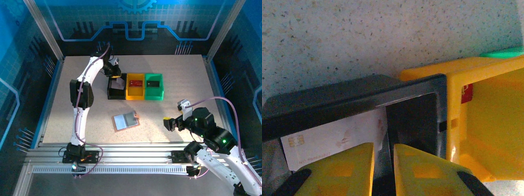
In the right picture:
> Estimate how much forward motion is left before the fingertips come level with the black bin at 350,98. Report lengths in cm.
I'd say 0.7 centimeters.
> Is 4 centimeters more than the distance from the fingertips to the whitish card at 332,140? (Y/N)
N
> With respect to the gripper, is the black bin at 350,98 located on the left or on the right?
From what I can see, left.
